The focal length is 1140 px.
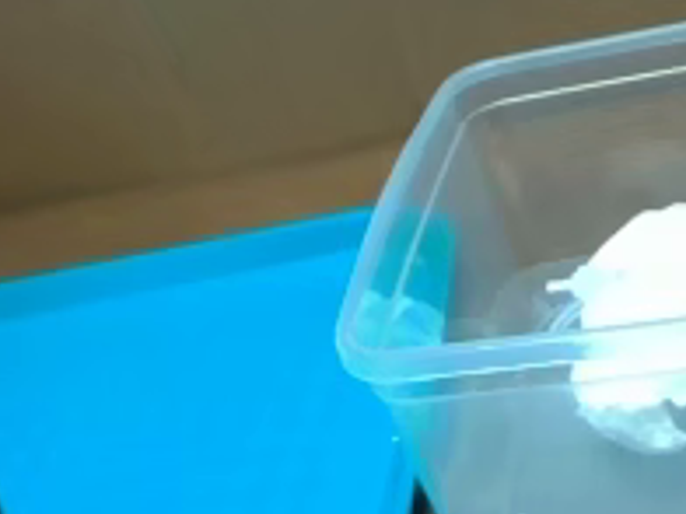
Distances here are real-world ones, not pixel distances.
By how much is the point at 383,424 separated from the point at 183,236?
24.8 centimetres

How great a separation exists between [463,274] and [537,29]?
254mm

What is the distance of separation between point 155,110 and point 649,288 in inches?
15.18

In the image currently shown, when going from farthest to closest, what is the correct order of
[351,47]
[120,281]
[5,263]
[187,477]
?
[5,263] > [351,47] > [120,281] > [187,477]

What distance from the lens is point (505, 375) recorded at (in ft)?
0.890

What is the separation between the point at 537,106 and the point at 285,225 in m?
0.181

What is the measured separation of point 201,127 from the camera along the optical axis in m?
0.690

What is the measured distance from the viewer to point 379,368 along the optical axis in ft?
0.932

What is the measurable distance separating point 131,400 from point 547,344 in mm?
279

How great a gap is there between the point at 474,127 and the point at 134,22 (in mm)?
306

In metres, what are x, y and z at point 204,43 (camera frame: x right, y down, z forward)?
(-0.076, -0.122, 0.658)

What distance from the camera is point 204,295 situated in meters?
0.568

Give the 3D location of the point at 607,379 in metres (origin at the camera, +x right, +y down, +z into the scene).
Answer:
(0.062, 0.029, 0.264)

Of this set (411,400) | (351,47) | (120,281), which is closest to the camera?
(411,400)

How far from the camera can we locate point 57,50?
0.684 metres

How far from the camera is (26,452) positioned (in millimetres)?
501

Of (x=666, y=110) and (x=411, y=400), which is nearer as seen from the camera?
(x=411, y=400)

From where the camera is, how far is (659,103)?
0.410m

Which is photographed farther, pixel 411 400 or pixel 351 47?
pixel 351 47

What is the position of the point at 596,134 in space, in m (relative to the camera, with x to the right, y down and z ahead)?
(0.096, -0.046, 0.421)

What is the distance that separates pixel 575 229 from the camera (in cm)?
44.5

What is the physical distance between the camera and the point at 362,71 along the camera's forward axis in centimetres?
64.4
